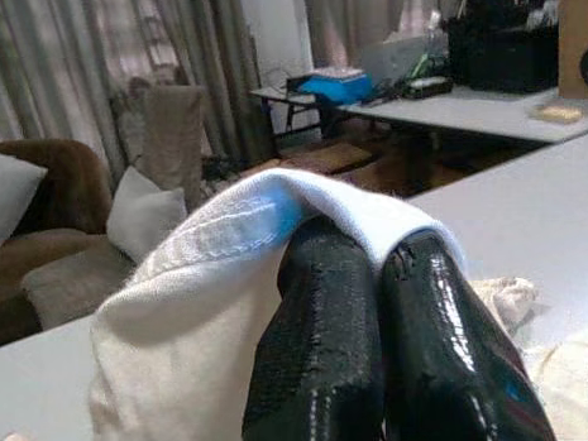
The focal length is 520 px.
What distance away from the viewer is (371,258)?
7.8 centimetres

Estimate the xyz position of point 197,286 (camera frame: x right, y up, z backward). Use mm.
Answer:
(-20, -14, -109)

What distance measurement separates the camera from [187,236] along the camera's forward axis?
0.363ft

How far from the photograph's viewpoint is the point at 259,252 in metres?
0.100

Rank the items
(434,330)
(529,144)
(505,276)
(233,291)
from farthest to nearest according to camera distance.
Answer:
(529,144) > (505,276) > (233,291) > (434,330)

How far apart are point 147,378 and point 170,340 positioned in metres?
0.013

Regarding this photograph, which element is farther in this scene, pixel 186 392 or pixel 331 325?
pixel 186 392

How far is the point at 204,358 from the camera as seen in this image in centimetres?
11.7

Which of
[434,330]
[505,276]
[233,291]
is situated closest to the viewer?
[434,330]

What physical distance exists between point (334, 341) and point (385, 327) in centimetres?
1.2

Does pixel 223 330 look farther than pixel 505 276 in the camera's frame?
No

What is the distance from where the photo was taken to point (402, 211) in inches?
3.41

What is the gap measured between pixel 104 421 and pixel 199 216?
0.207 feet

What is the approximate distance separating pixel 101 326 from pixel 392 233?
0.082 metres

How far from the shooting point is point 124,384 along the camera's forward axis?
12.7 centimetres

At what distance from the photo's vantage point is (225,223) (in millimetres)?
103

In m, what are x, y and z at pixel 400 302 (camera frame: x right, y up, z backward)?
(0.015, -0.011, -0.070)

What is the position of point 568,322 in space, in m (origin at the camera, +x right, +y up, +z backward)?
(0.265, -0.099, -0.483)

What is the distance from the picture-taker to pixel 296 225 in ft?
0.306

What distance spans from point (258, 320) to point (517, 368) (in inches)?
2.24

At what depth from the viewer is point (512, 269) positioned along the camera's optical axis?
1.920 feet

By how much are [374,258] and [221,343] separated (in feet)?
0.166
